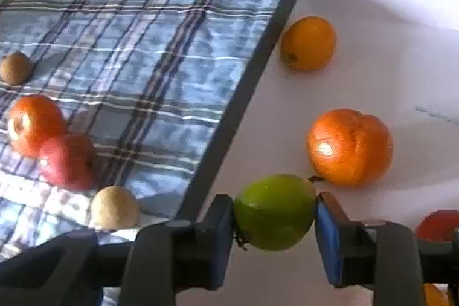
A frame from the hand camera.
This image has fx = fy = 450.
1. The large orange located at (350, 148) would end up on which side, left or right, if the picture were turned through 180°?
left
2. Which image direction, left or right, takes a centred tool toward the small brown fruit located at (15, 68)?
left
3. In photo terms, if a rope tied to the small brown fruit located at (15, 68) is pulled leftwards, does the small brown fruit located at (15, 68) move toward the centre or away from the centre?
away from the centre
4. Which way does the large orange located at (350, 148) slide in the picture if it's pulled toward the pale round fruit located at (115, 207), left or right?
left
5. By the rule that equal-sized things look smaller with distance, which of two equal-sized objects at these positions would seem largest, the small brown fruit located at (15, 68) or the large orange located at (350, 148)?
the large orange
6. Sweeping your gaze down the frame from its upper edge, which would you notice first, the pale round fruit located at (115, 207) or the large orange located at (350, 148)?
the large orange
